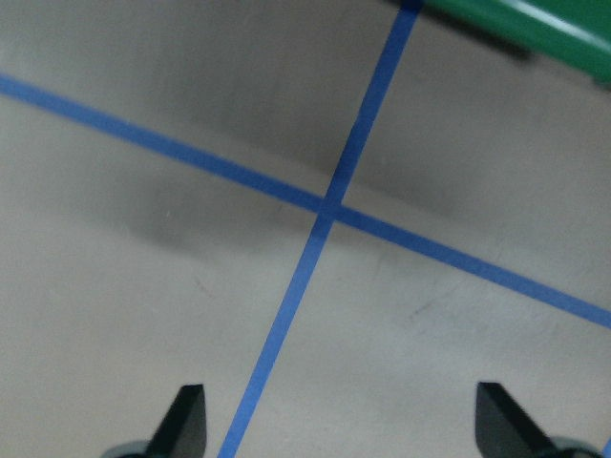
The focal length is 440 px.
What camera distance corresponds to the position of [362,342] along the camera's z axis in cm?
26.6

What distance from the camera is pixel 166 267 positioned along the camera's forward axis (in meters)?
0.250

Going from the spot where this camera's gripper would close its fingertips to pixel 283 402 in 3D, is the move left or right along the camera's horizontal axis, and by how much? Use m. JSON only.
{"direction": "left", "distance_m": 0.028}

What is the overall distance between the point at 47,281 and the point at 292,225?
142 millimetres

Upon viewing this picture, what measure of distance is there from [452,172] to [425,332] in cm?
9.7

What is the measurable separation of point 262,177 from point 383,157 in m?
0.068

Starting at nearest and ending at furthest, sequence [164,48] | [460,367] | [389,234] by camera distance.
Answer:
[164,48] < [389,234] < [460,367]

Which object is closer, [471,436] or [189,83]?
[189,83]

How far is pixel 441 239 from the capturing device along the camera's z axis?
25.5 cm

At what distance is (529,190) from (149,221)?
0.705 feet

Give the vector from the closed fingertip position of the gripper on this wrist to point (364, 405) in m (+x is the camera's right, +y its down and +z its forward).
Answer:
(0.022, 0.052, 0.115)

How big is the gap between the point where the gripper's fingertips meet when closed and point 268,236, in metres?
0.110

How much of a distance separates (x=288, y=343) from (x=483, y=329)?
0.119m

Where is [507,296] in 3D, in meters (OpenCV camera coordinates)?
(0.119, 0.041, 0.265)

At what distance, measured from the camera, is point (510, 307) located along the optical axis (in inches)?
10.49

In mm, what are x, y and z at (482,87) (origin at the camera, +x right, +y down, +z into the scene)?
(93, -76, 238)

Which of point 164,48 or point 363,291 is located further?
point 363,291

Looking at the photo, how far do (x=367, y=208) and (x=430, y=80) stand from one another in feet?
0.249

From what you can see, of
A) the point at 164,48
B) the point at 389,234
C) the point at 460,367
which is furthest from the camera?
the point at 460,367

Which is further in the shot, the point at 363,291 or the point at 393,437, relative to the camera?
the point at 393,437

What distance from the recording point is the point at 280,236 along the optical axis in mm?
250

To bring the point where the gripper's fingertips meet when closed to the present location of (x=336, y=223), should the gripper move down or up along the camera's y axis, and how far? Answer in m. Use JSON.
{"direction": "up", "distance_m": 0.061}

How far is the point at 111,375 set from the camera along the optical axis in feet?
0.858

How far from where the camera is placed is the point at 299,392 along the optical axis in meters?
0.271

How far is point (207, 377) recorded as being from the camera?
265mm

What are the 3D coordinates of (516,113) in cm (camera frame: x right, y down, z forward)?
(11.4, -6.3, 24.2)

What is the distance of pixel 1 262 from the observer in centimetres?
24.5
